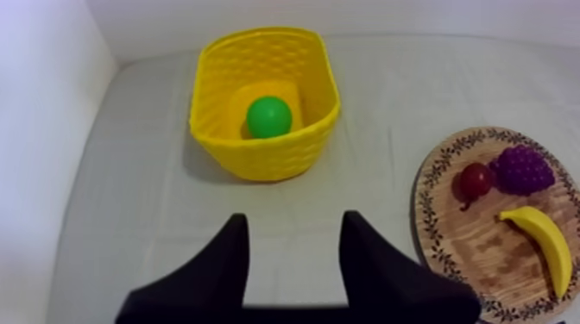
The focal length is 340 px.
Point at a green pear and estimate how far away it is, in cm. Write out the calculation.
Pixel: (270, 116)
Edges: (246, 118), (291, 114)
Size in the image = sqrt((291 - 246)^2 + (118 - 114)^2) = 45 px
Actual size ≈ 6.6 cm
Depth = focal length * actual size / size in the image = 340 * 6.6 / 45 = 49.9 cm
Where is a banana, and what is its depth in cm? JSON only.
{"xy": [544, 242], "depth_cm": 35.2}
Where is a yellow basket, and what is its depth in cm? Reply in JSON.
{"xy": [259, 158], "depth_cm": 41.9}
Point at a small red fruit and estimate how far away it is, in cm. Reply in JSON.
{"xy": [475, 179], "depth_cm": 40.2}
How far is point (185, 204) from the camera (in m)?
0.48
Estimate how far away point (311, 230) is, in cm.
44.5
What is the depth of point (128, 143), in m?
0.56
